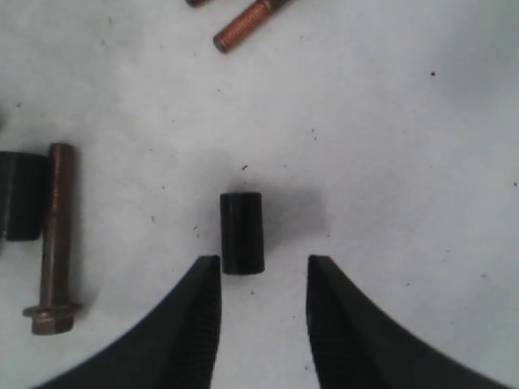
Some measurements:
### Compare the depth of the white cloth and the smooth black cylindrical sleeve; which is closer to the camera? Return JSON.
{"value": "smooth black cylindrical sleeve"}

